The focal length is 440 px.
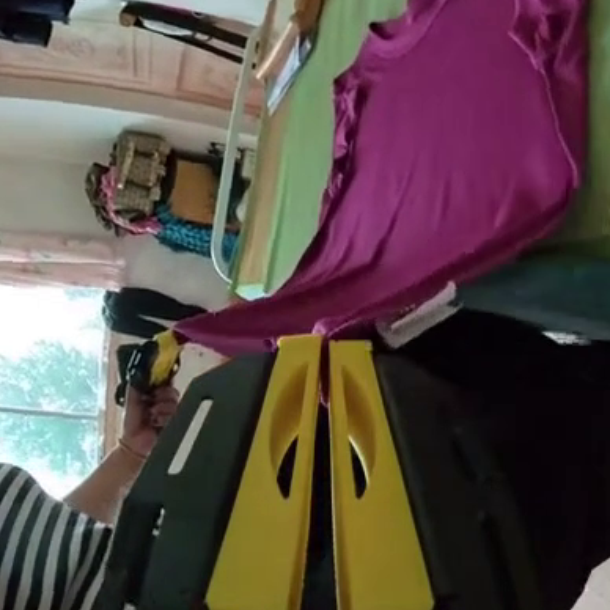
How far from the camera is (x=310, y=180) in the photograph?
1112 mm

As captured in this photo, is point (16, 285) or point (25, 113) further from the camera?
point (16, 285)

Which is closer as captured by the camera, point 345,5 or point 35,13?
point 345,5

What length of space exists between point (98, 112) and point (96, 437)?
3.294 metres

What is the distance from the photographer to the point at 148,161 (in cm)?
327.8

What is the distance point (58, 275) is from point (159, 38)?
2603mm

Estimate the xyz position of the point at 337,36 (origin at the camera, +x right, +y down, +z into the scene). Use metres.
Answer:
(0.080, -0.727, 1.082)

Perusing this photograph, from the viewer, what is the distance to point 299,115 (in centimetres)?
128.2

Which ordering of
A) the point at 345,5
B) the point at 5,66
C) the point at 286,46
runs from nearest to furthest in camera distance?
the point at 345,5, the point at 286,46, the point at 5,66

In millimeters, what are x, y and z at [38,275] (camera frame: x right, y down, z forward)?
(-2561, -333, 3829)

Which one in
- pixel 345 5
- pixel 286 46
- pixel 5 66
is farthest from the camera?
pixel 5 66

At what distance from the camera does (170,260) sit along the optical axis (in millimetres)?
4351

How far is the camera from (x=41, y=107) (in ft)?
9.266

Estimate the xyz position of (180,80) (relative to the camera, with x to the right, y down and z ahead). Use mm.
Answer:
(-838, -1513, 2726)

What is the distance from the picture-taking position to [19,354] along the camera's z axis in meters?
4.080

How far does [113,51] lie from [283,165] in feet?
5.906

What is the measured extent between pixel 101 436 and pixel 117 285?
162.8cm

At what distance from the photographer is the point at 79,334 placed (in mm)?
4249

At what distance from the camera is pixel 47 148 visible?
11.680 feet

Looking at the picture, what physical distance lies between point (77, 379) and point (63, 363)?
22.5 cm

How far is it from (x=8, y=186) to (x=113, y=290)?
4.937ft

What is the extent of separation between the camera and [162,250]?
14.153 ft

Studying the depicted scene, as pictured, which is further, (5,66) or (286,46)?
(5,66)
